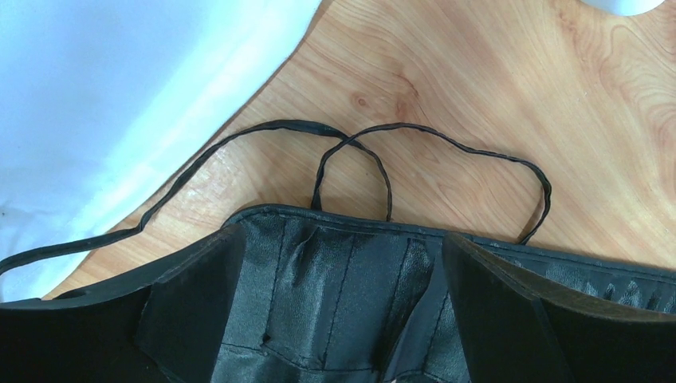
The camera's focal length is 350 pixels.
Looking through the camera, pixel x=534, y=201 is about 17.4 centimeters away.
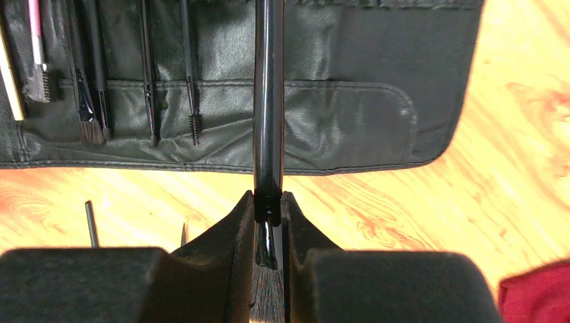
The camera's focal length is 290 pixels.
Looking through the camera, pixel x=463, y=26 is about 22.2 centimeters away.
